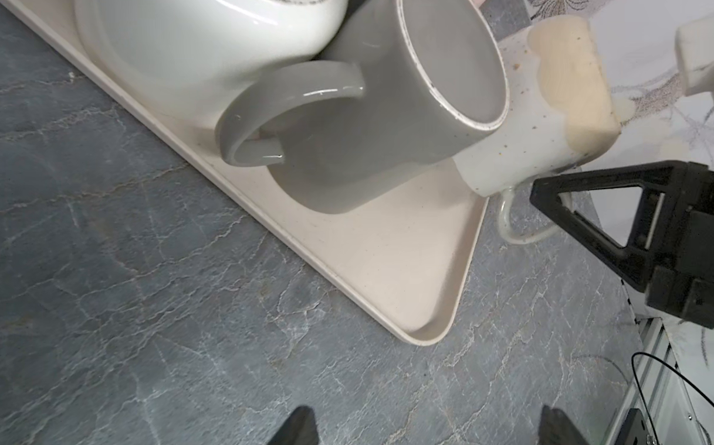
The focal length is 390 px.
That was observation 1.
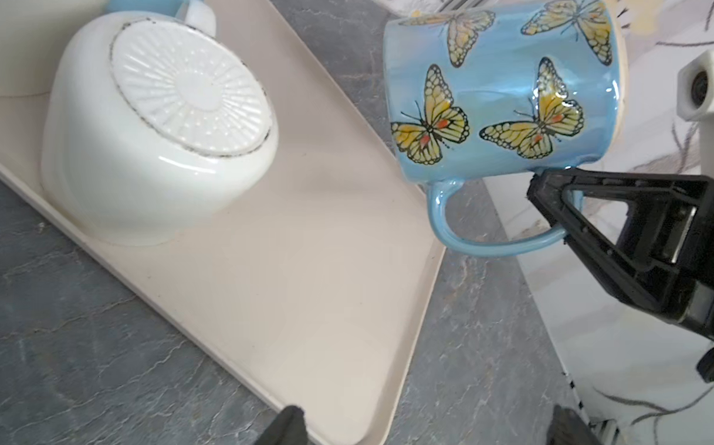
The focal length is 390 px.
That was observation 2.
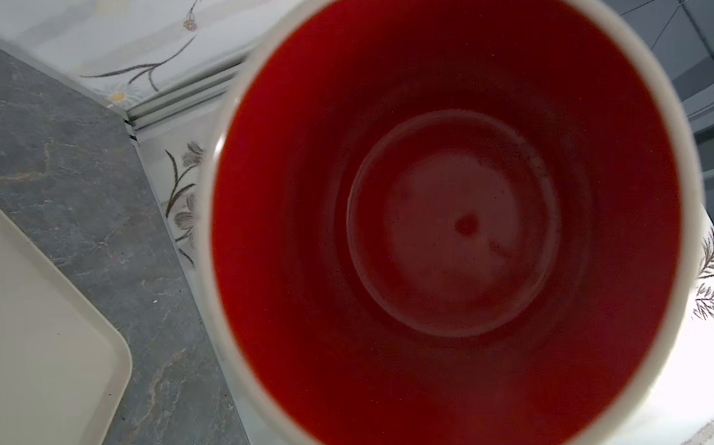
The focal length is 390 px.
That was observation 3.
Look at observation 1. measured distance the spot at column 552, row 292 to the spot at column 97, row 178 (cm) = 37.6
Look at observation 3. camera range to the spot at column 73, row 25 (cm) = 58.5
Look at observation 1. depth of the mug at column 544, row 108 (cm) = 20.2
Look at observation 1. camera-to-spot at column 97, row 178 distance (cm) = 18.0
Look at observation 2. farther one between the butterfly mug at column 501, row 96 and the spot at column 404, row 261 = spot at column 404, row 261
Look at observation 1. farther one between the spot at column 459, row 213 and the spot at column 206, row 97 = spot at column 459, row 213
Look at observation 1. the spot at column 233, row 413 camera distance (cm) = 18.9
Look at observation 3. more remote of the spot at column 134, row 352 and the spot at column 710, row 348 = spot at column 710, row 348
